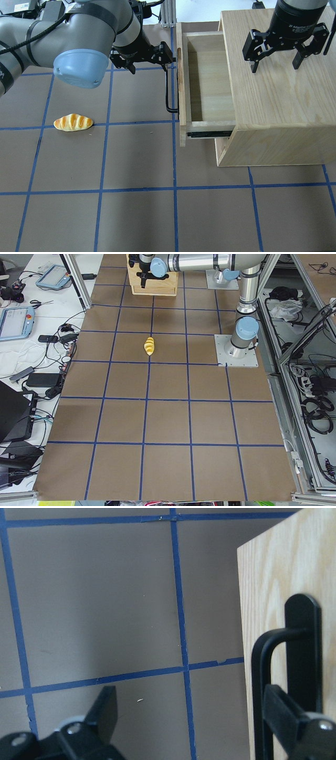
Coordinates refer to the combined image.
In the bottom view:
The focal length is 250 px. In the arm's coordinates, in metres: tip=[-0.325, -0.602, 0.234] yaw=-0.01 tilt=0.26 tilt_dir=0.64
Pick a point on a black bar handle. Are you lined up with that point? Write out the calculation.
Black bar handle: pixel (303, 639)
Where the gripper would land: (152, 650)
Gap right in the picture ≈ 0.097 m
Gap up in the picture ≈ 0.031 m
Picture right, in the arm's axes = (cos(yaw), sin(yaw)) = (cos(-0.01), sin(-0.01)) = (1.000, -0.010)
Picture up, in the arm's axes = (-sin(yaw), cos(yaw)) = (0.010, 1.000)
Move = gap right · picture right + gap up · picture up = 0.097 · (1.000, -0.010) + 0.031 · (0.010, 1.000) = (0.097, 0.030) m
Goal = tip + move = (-0.325, -0.602) + (0.097, 0.030) = (-0.228, -0.572) m
Distance to move = √(0.097² + 0.030²) = 0.102 m
Lined up (within 0.02 m)? 0.102 ≥ 0.02, so no
